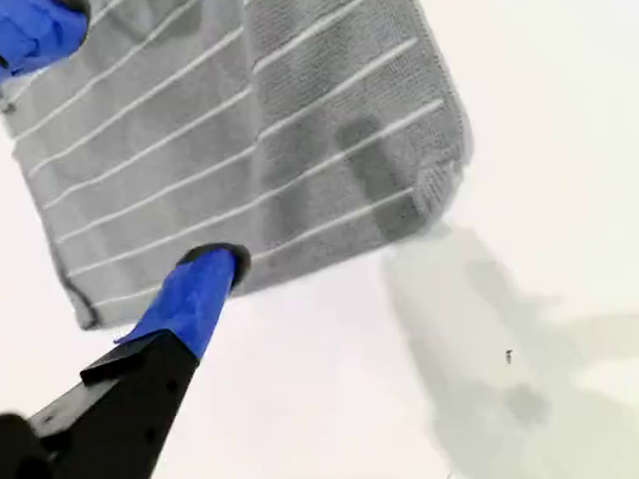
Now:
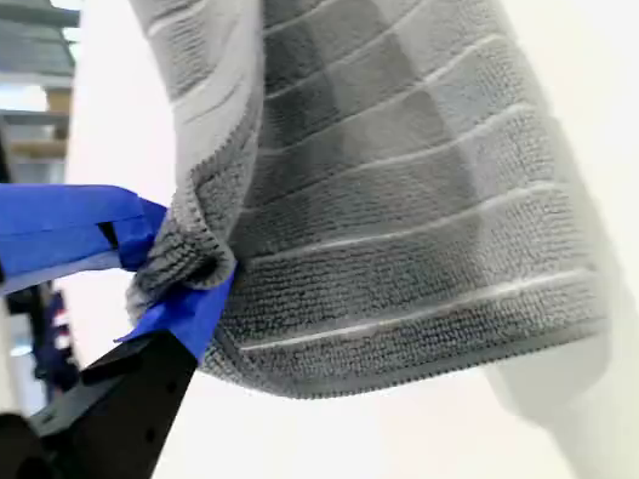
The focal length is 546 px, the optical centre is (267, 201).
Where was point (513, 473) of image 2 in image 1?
[303, 296]
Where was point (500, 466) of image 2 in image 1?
[293, 295]
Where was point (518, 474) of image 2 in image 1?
[306, 296]
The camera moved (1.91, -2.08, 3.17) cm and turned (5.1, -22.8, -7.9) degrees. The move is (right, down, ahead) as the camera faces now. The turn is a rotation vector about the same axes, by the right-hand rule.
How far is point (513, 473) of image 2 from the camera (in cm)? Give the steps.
Match in image 1: (303, 296)
Lens distortion: small
Corrected for the turn = (303, 296) rotated by (-5.1, 22.8, 7.9) degrees = (523, 382)
Parallax in y = 382 − 473 = -91 px
Pixels from centre = 382 − 201 = 181 px
Depth = (focal length × move down − pixels from centre × move ahead) ÷ parallax = (546 × (-2.08) − 181 × 3.17) ÷ (-91) = (-1135.68 − 573.77) ÷ (-91) = -1709.45 ÷ (-91) = 18.8 cm
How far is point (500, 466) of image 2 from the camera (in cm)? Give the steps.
Match in image 1: (293, 295)
Lens distortion: small
Corrected for the turn = (293, 295) rotated by (-5.1, 22.8, 7.9) degrees = (511, 378)
Parallax in y = 378 − 466 = -88 px
Pixels from centre = 378 − 201 = 177 px
Depth = (focal length × move down − pixels from centre × move ahead) ÷ parallax = (546 × (-2.08) − 177 × 3.17) ÷ (-88) = (-1135.68 − 561.09) ÷ (-88) = -1696.77 ÷ (-88) = 19.3 cm
